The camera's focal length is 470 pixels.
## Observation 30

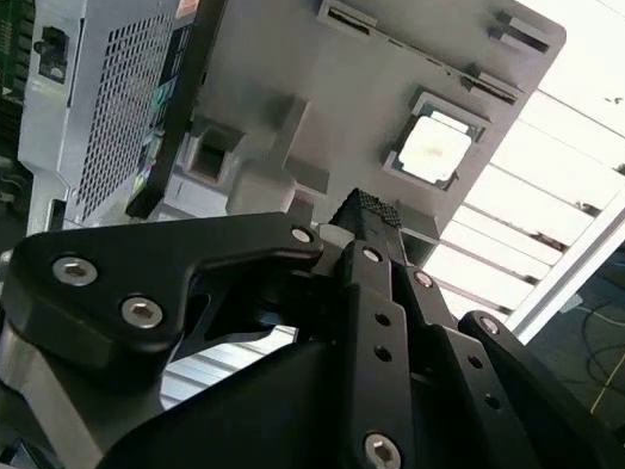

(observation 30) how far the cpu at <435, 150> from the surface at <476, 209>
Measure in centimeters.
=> The distance is about 7.5 cm.
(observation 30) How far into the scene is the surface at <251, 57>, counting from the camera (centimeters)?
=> It's roughly 33.4 cm from the lens.
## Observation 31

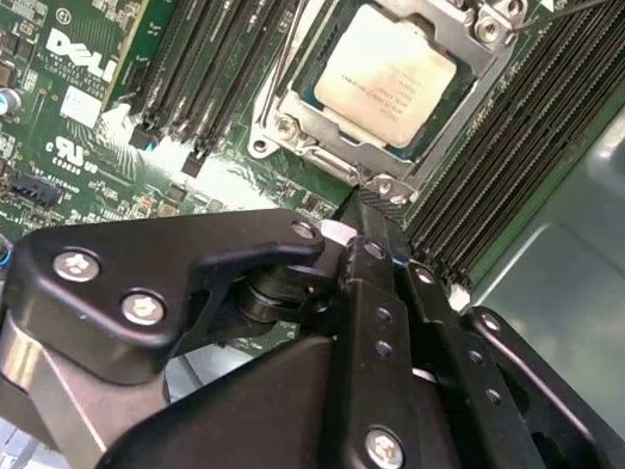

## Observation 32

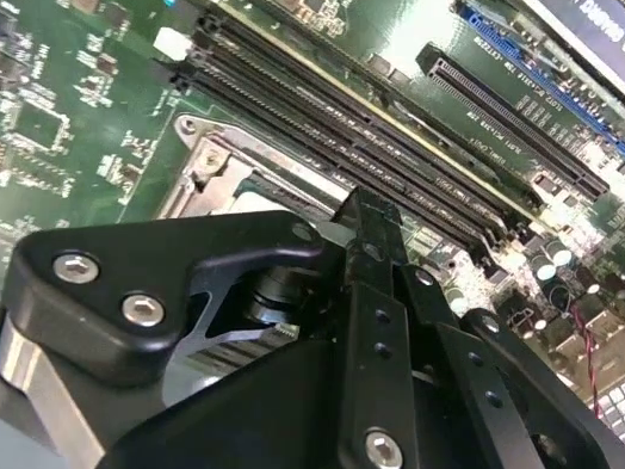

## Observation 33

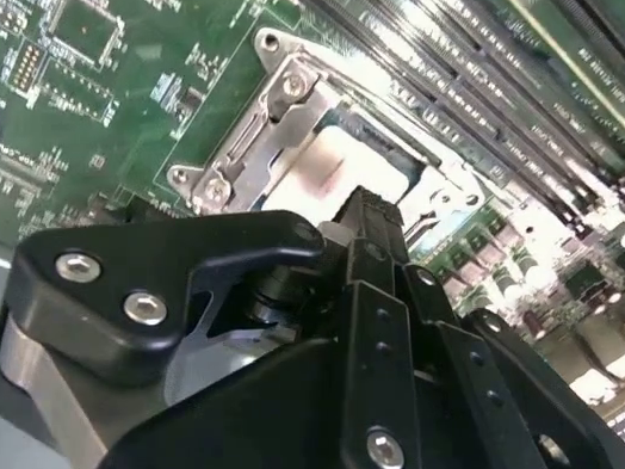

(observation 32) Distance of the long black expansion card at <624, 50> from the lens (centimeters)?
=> 9.3 cm or so.
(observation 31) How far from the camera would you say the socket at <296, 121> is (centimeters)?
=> About 18.6 cm.
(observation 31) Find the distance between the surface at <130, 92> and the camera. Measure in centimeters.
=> Roughly 17.2 cm from the viewpoint.
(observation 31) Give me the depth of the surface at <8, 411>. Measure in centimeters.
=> Depth: 8.1 cm.
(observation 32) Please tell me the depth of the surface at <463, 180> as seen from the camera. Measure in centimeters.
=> Roughly 18.6 cm from the viewpoint.
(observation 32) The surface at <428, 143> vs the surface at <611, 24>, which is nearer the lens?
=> The closer one is the surface at <611, 24>.
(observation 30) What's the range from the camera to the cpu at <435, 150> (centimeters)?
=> 34.0 cm from the camera.
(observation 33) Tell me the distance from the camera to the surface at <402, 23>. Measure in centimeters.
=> Roughly 14.6 cm from the viewpoint.
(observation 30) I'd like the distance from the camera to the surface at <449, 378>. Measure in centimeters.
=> It's roughly 9.1 cm from the lens.
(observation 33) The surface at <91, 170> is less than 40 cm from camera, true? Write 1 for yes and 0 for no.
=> 1
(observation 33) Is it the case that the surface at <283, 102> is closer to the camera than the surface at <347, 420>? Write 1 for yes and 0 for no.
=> 0
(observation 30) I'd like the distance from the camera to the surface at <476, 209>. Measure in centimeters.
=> Somewhere near 38.4 cm.
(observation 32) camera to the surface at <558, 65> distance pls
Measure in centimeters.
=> I'd estimate 9.8 cm.
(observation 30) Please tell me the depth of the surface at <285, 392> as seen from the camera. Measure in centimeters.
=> 7.7 cm or so.
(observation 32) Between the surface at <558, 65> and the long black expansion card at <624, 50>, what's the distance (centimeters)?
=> That's roughly 1.2 cm.
